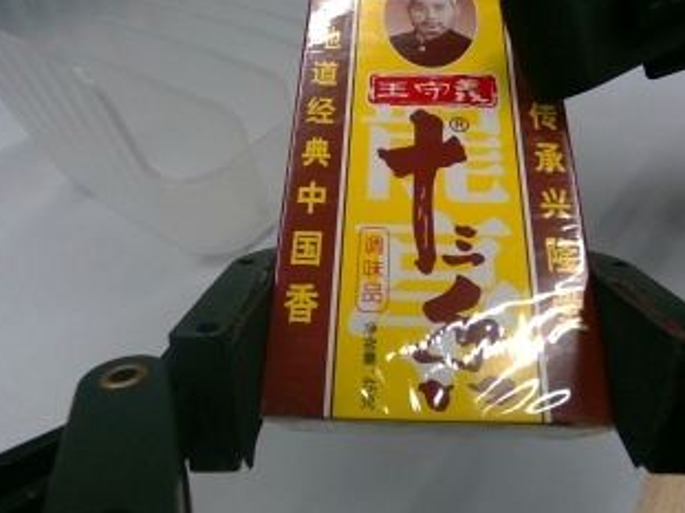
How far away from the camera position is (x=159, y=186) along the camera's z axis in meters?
0.172

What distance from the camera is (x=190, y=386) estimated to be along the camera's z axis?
0.225 ft

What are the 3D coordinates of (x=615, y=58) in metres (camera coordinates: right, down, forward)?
(0.055, -0.040, 0.091)

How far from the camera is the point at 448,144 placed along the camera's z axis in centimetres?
8.8

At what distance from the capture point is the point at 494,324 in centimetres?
7.5

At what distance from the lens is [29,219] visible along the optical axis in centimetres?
24.6

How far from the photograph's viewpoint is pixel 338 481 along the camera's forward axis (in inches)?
5.89

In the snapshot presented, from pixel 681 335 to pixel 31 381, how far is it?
20.5 cm

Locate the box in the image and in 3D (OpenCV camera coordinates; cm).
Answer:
(135, 146), at (-6.8, -3.6, 16.3)

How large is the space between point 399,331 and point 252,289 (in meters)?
0.024

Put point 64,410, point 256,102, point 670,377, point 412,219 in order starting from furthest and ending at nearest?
point 256,102
point 64,410
point 412,219
point 670,377

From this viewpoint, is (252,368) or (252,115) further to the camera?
(252,115)

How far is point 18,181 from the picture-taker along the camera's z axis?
26.7 centimetres

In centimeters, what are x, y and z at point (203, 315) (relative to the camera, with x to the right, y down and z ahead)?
(-2.0, 0.9, 7.2)

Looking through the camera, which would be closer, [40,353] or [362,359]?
[362,359]

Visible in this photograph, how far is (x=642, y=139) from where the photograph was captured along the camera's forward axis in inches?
9.68

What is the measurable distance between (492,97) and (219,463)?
0.080 metres

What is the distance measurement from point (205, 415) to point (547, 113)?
80 mm
